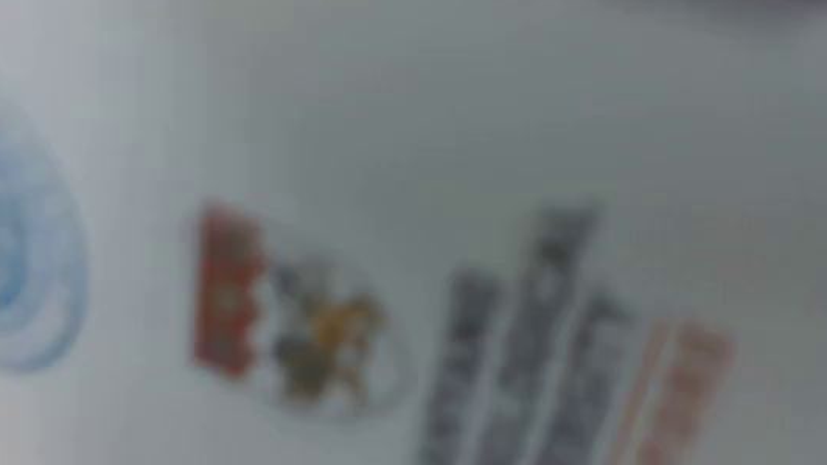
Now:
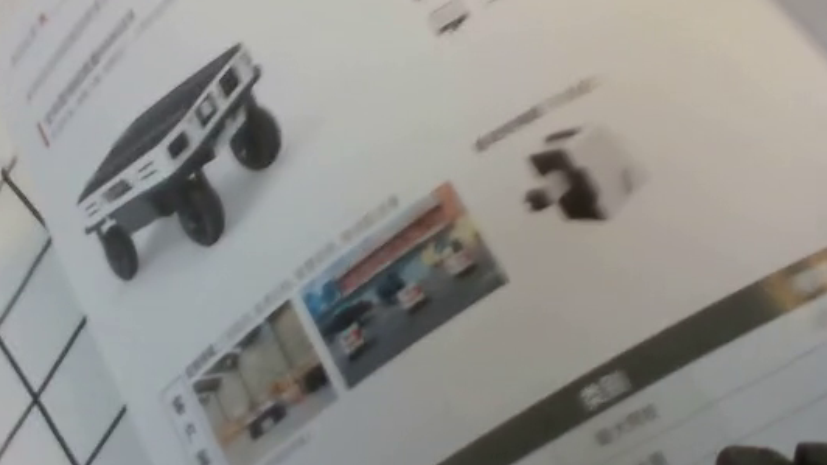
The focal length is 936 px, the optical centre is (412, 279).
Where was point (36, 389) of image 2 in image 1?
out of view
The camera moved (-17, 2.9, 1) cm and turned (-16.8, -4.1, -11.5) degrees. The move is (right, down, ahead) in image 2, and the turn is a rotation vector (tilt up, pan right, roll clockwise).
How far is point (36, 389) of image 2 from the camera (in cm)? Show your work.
Same point in image 1: out of view, so can't triangulate
Depth by eye ≈ 40.2 cm
